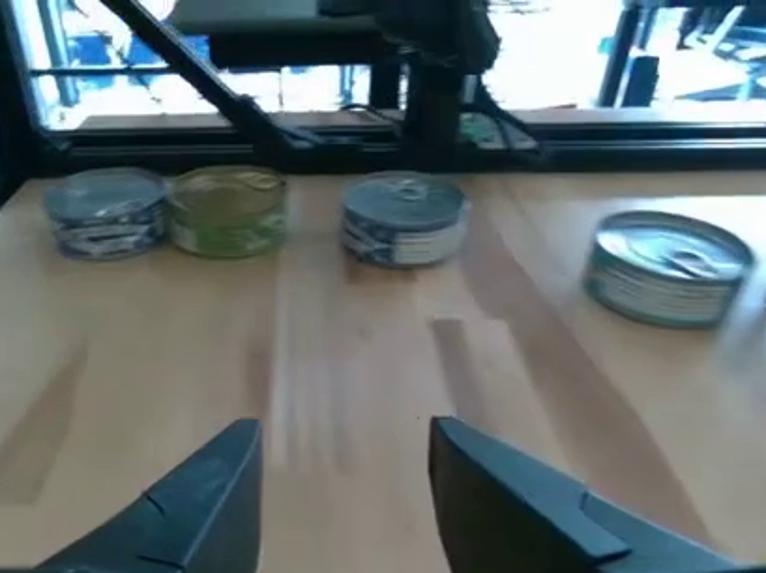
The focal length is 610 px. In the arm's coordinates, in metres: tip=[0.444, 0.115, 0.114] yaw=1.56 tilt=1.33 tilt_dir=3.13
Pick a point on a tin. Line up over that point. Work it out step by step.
Tin: at (229, 218)
Where the gripper would land: below the picture
Gap right in the picture ~ -0.057 m
Gap up in the picture ~ 0.293 m
Picture right, in the arm's axes = (cos(yaw), sin(yaw)) = (cos(1.56), sin(1.56)) = (0.011, 1.000)
Picture up, in the arm's axes = (-sin(yaw), cos(yaw)) = (-1.000, 0.011)
Move = gap right * picture right + gap up * picture up = -0.057 * (0.011, 1.000) + 0.293 * (-1.000, 0.011) = (-0.294, -0.054) m
Target = tip + move = (0.444, 0.115) + (-0.294, -0.054) = (0.150, 0.061) m
Length of the move = sqrt((-0.294)**2 + (-0.054)**2) = 0.299 m
Lined up to begin with (within 0.02 m)? 0.299 >= 0.02, so no
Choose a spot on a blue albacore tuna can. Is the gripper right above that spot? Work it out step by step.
Blue albacore tuna can: at (103, 205)
Where the gripper would land: below the picture
Gap right in the picture ~ -0.143 m
Gap up in the picture ~ 0.308 m
Picture right, in the arm's axes = (cos(yaw), sin(yaw)) = (cos(1.56), sin(1.56)) = (0.011, 1.000)
Picture up, in the arm's axes = (-sin(yaw), cos(yaw)) = (-1.000, 0.011)
Move = gap right * picture right + gap up * picture up = -0.143 * (0.011, 1.000) + 0.308 * (-1.000, 0.011) = (-0.310, -0.140) m
Target = tip + move = (0.444, 0.115) + (-0.310, -0.140) = (0.134, -0.025) m
Length of the move = sqrt((-0.310)**2 + (-0.140)**2) = 0.340 m
Lined up (within 0.02 m)? 0.340 >= 0.02, so no
